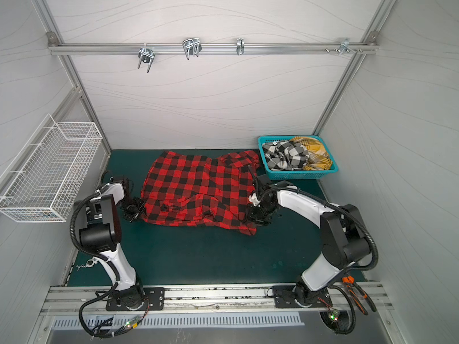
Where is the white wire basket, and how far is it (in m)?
(43, 180), 0.701 m
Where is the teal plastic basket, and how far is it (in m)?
(262, 140), 1.179 m
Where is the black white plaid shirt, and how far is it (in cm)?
(279, 155), 112.6 cm
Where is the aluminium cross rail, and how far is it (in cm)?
(53, 48), 78.7 cm
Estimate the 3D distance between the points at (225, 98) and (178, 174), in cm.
45.4
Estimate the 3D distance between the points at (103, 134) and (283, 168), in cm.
99.1
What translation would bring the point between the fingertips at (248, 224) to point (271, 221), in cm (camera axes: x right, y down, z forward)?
7.7, -3.4, -7.5
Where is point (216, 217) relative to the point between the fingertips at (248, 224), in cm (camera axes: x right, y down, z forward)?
-13.4, -2.4, 2.9
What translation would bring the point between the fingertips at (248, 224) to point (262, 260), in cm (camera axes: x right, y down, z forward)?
4.5, 12.9, -5.1
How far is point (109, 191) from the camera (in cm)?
62.8
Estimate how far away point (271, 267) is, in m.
0.827
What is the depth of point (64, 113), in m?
0.821
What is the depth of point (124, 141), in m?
1.232
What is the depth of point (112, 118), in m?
1.099
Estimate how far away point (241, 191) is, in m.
1.042
